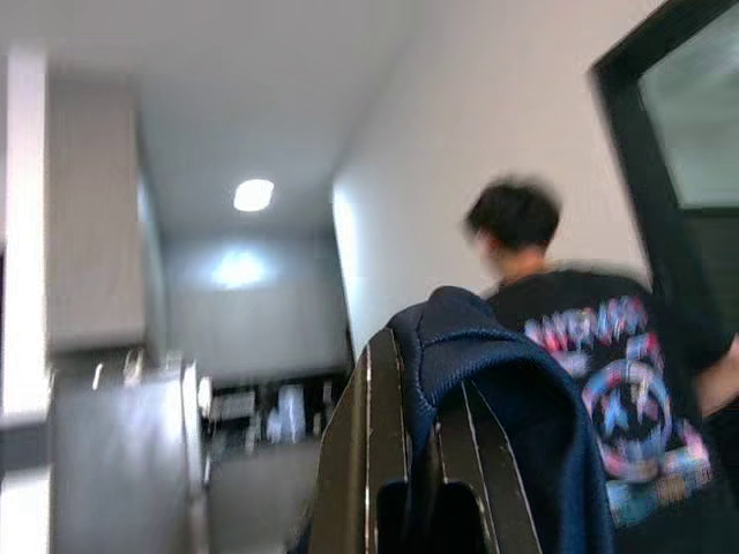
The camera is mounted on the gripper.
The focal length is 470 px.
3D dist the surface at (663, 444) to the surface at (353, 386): 1.011 metres
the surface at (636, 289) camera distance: 1.011 metres
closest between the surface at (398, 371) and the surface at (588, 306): The surface at (398, 371)
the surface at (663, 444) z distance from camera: 0.880 metres
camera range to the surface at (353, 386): 0.088 metres
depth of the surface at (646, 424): 0.881 metres
